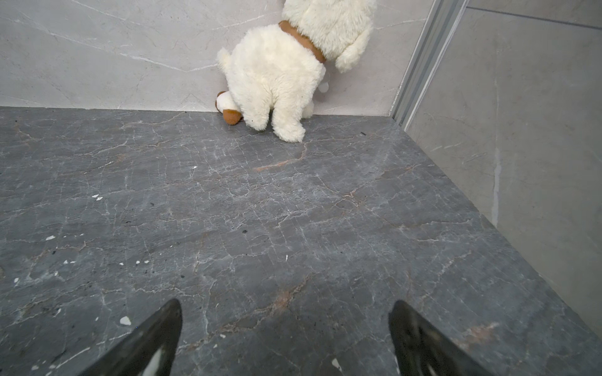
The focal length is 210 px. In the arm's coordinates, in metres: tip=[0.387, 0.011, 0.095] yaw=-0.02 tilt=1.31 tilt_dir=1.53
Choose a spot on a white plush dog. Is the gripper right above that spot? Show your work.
White plush dog: at (279, 75)
Spot straight below the gripper: (280, 359)
Offset right in the picture ≈ -0.019 m
Offset up in the picture ≈ 0.277 m
Picture right, in the arm's axes = (cos(yaw), sin(yaw)) = (cos(-0.02), sin(-0.02)) = (1.000, -0.020)
Picture up, in the arm's axes = (-sin(yaw), cos(yaw)) = (0.020, 1.000)
Move = offset right × picture right + offset up × picture up = -0.019 × (1.000, -0.020) + 0.277 × (0.020, 1.000) = (-0.013, 0.277) m
Target = tip + move = (0.387, 0.011) + (-0.013, 0.277) = (0.374, 0.288) m
Distance to move = √((-0.013)² + 0.277²) = 0.277 m
Lined up (within 0.02 m)? 0.277 ≥ 0.02, so no
